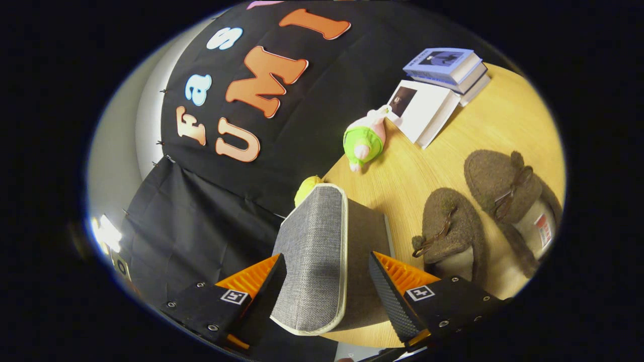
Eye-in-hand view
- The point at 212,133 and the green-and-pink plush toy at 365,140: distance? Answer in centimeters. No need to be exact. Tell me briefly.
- Between the point at 212,133 and the green-and-pink plush toy at 365,140, the distance is 91cm.
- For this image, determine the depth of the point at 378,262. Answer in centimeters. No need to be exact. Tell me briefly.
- Relative to the camera, the point at 378,262 sits at a depth of 12cm.
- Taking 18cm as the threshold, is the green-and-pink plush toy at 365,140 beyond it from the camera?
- yes
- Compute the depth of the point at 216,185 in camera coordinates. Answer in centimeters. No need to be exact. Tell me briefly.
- In camera coordinates, the point at 216,185 has a depth of 108cm.
